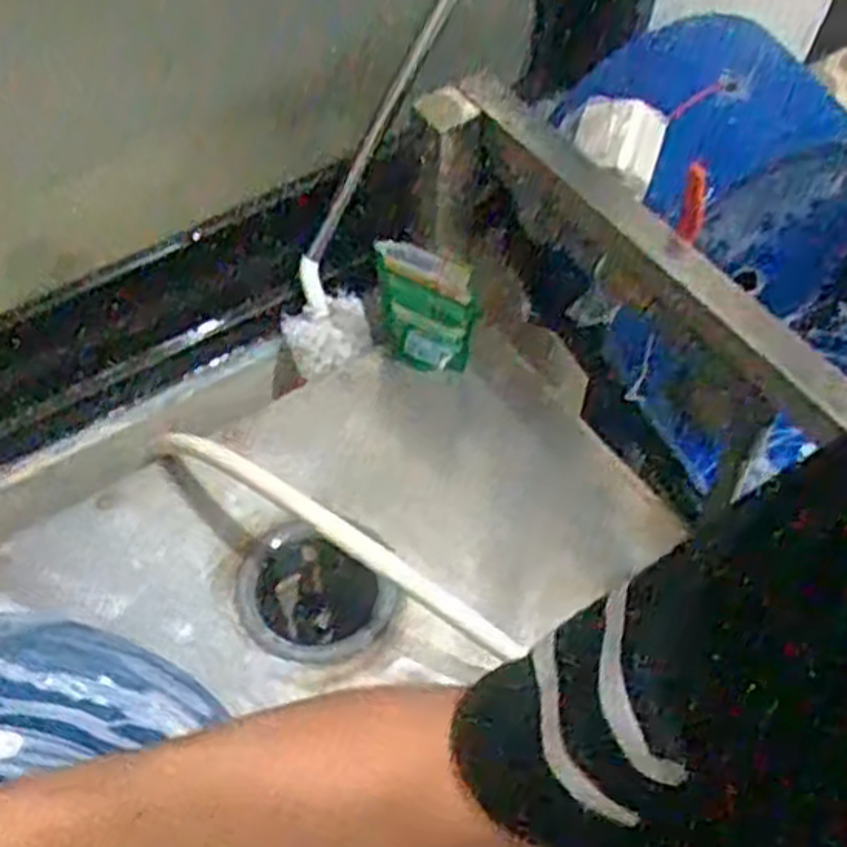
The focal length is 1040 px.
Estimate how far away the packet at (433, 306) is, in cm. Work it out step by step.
Edges: (423, 248), (423, 371)
Real size ≈ 10.6 cm
Size in the image = 371 - 248 = 123 px
Distance = focal length * real size / size in the image = 1040 * 10.6 / 123 = 89.6 cm
